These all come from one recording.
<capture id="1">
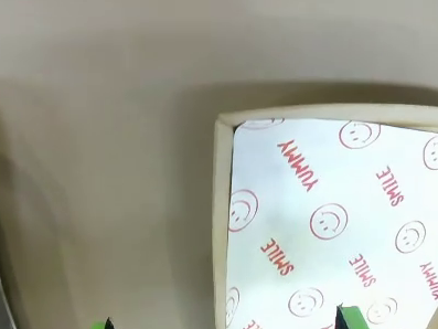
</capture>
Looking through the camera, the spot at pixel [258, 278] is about 17.8 cm away.
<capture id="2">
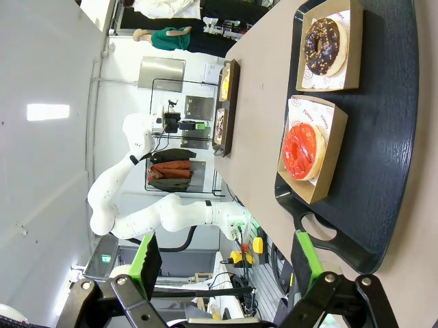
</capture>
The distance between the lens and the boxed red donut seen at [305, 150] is 35.2 cm.
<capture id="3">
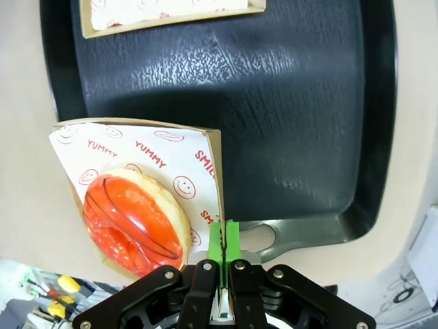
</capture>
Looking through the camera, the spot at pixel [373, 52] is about 15.8 cm away.
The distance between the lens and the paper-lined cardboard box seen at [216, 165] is 14.0 cm.
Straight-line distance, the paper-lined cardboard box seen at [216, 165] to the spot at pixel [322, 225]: 15.3 cm.
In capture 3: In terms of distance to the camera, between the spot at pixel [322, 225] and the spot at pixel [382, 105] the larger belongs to the spot at pixel [322, 225].
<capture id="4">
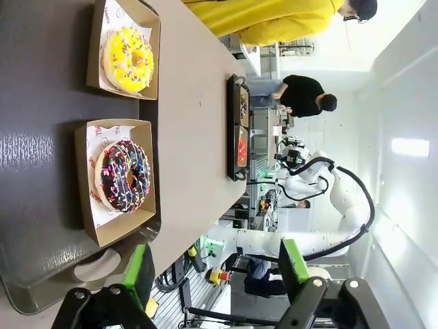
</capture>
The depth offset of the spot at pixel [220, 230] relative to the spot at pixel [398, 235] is -141.4 cm.
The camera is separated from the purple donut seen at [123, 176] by 29.1 cm.
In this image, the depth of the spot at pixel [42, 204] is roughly 21.5 cm.
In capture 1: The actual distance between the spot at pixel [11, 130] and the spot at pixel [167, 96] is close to 6.8 cm.
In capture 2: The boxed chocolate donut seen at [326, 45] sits 29.6 cm from the camera.
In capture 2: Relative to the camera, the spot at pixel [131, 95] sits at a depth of 396.8 cm.
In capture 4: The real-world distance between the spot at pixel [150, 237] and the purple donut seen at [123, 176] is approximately 14.0 cm.
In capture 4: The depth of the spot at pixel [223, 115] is 80.8 cm.
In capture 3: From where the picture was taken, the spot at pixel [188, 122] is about 20.5 cm away.
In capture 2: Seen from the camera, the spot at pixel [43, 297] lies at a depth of 219.9 cm.
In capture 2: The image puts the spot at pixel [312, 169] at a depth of 33.6 cm.
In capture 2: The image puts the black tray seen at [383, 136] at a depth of 24.2 cm.
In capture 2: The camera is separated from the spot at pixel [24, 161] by 197.9 cm.
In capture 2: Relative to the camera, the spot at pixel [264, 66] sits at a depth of 63.3 cm.
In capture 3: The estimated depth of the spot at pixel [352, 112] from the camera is 18.8 cm.
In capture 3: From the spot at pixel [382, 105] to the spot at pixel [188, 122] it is 16.5 cm.
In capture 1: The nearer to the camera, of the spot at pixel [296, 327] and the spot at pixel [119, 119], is the spot at pixel [119, 119].
